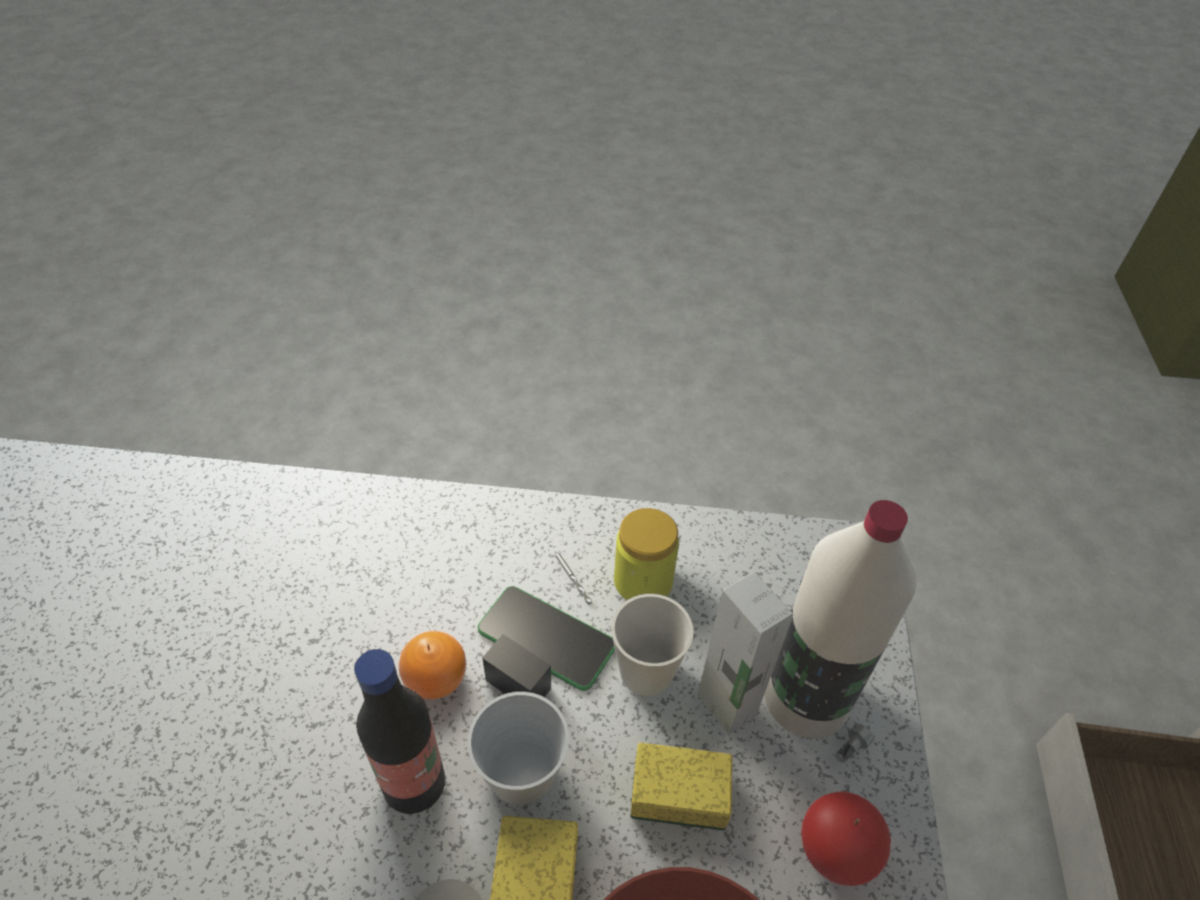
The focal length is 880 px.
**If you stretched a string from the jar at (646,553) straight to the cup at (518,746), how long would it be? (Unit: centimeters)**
Straight-line distance, the jar at (646,553) to the cup at (518,746): 22.9 centimeters.

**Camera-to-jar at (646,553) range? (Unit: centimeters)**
The distance from the camera to the jar at (646,553) is 90.4 centimeters.

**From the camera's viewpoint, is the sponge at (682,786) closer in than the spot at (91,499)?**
Yep.

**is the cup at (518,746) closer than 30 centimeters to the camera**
Nope.

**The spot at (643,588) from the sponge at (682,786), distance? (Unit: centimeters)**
The spot at (643,588) and the sponge at (682,786) sit about 21.5 centimeters from each other.

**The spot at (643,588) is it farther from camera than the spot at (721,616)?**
Yep.

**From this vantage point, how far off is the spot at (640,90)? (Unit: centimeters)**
From the lens, the spot at (640,90) is about 312.1 centimeters away.

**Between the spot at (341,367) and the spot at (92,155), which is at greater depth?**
Depth comparison of the spot at (341,367) and the spot at (92,155): the farther is the spot at (92,155).

